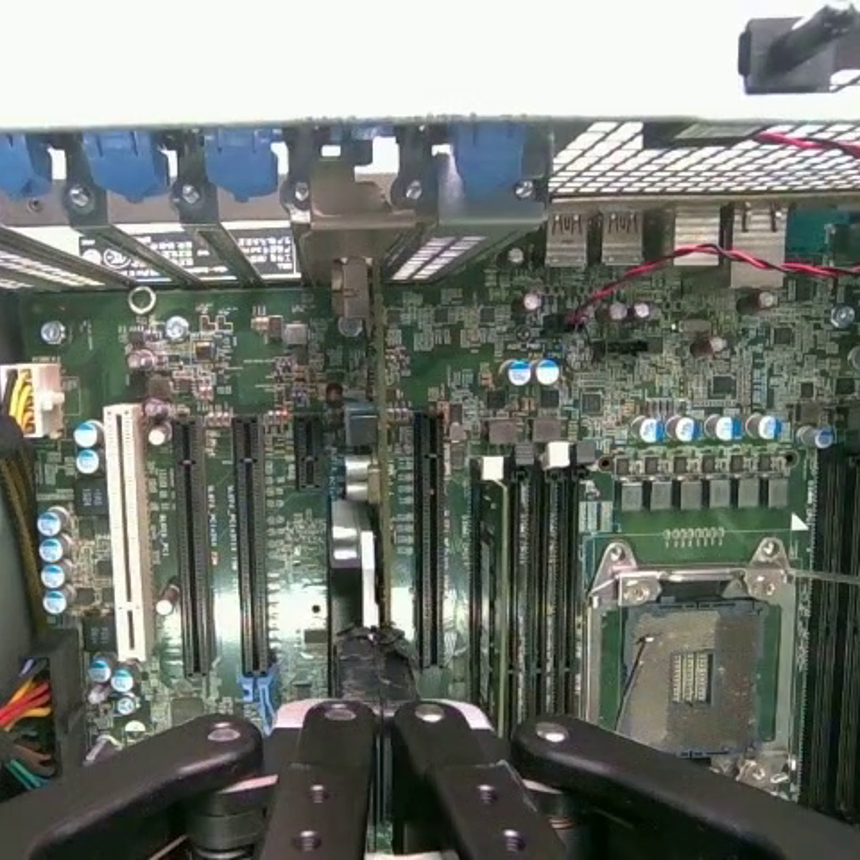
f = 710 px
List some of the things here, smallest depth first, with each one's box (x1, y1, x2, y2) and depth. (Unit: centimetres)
- blue plastic clip: [82, 131, 170, 202]; 11.7 cm
- blue plastic clip: [450, 122, 529, 199]; 11.7 cm
- blue plastic clip: [204, 127, 278, 202]; 11.8 cm
- white expansion slot: [102, 405, 154, 663]; 23.0 cm
- black expansion slot: [412, 412, 444, 668]; 23.5 cm
- black memory slot: [231, 417, 271, 674]; 23.7 cm
- black expansion slot: [292, 416, 326, 491]; 23.9 cm
- black memory slot: [550, 469, 580, 715]; 24.4 cm
- black memory slot: [172, 419, 215, 675]; 24.7 cm

